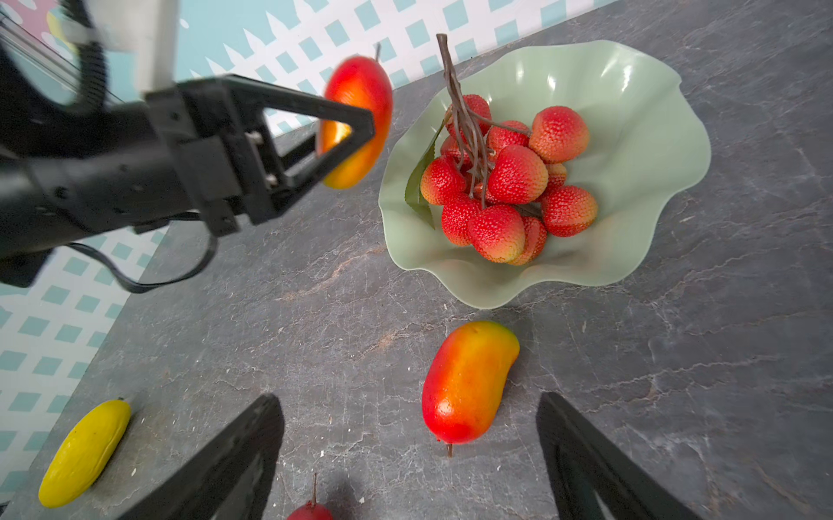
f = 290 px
Would the fruit bowl at (646, 157) have to move leftward in the picture to reach its centre? Answer in JSON. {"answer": "yes"}
After mirroring the image left-to-right, would the mango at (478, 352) sit to the left or right of the yellow curved fruit at (88, 446)? Answer in JSON. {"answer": "left"}
Suppose the mango is to be moved into the yellow curved fruit at (88, 446)'s column of the photo. Is the needed shift toward the right? Answer in JSON. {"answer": "no"}
Would the yellow curved fruit at (88, 446) need a longer hook than the mango to pull it in to the camera? Answer in JSON. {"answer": "yes"}
To slip past the fruit bowl at (646, 157) without contact, should the gripper travel along the left or right part of the frame? Answer in JSON. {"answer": "left"}
Would a camera move just long enough to touch the mango be too short to touch the yellow curved fruit at (88, 446)? Answer in JSON. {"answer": "yes"}
